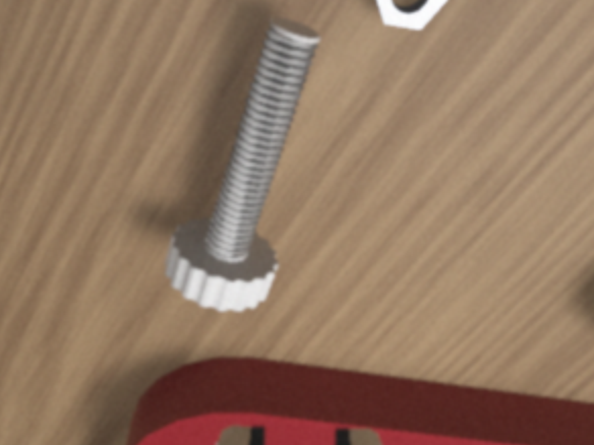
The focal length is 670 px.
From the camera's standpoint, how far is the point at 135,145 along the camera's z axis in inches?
9.27

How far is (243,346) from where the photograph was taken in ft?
0.937

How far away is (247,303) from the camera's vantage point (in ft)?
0.759

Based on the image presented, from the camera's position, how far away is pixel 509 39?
221 millimetres

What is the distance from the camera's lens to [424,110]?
0.762 feet

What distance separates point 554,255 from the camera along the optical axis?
26.6 centimetres

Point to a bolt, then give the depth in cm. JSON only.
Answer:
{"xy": [265, 122], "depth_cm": 20.4}

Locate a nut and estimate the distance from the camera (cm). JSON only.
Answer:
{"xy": [424, 3], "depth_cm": 20.7}

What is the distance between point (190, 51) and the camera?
8.64 inches

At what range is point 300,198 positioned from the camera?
249 millimetres
